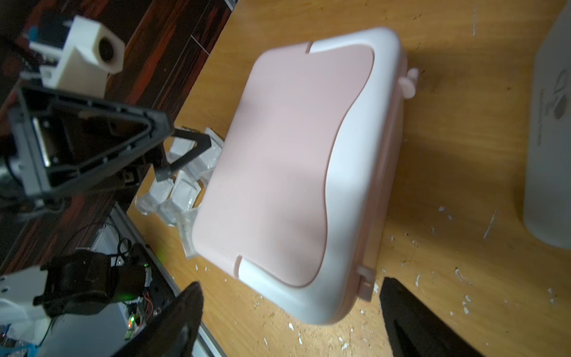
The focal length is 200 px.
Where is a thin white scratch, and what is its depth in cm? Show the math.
Location: (486, 233)
Edges: (484, 238), (496, 210)
Apparent span = sqrt((496 - 484)**2 + (238 - 210)**2) = 30 px
True span ~ 3.1 cm
Distance = focal length * true span / apparent span = 200 * 3.1 / 30 = 20.7 cm
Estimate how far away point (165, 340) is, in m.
0.074
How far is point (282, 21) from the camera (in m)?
0.493
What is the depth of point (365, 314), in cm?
23.3
